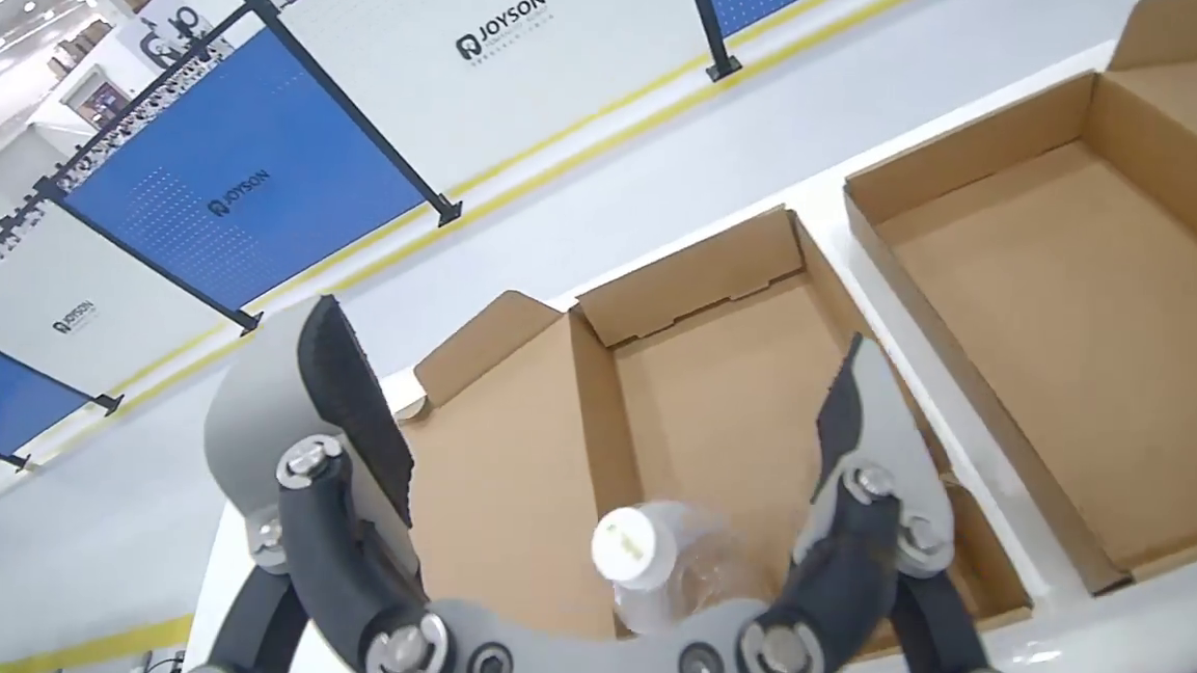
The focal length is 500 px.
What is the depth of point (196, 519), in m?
1.959
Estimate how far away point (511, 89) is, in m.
2.178
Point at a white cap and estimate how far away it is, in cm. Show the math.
Location: (631, 552)
Edges: (598, 524), (665, 578)
Apparent size = √((665 - 598)² + (578 - 524)²) = 86 px
Real size ≈ 3.5 cm
Depth = focal length × real size / apparent size = 500 × 3.5 / 86 = 20.3 cm
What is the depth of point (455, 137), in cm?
230.8
